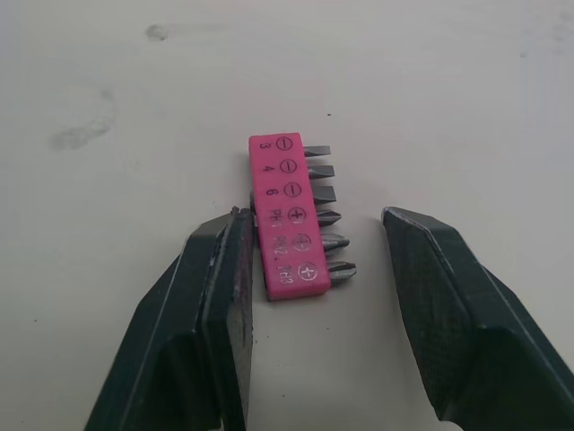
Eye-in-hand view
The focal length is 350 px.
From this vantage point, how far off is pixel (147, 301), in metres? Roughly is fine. 0.06
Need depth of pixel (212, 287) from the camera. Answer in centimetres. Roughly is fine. 6
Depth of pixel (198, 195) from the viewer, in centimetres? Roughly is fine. 10
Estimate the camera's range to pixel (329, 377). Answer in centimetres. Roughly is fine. 8
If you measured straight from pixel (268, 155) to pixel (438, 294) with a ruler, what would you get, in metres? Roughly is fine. 0.06
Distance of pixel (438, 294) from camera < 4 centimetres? no
